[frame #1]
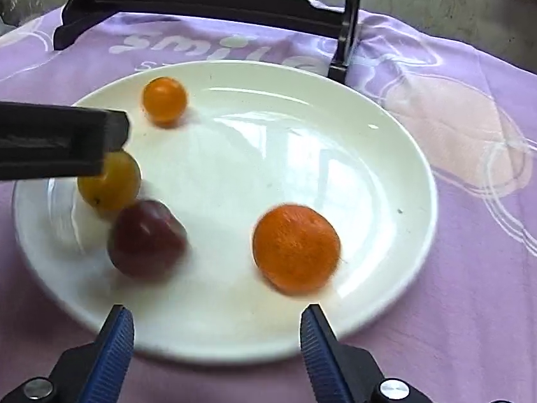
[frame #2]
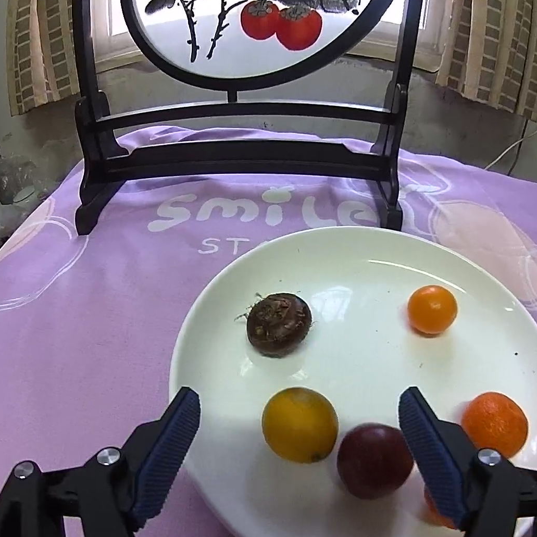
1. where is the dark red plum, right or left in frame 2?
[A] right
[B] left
[A]
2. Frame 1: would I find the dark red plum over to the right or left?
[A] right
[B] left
[B]
